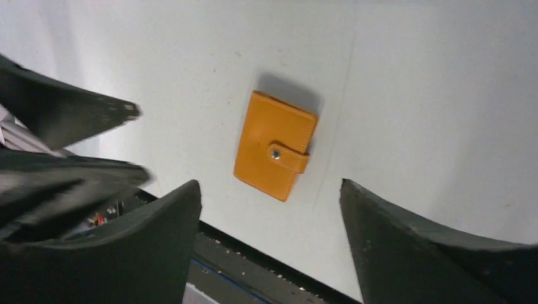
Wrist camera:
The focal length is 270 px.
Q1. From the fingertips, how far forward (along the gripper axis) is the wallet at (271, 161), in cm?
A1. About 9.7 cm, forward only.

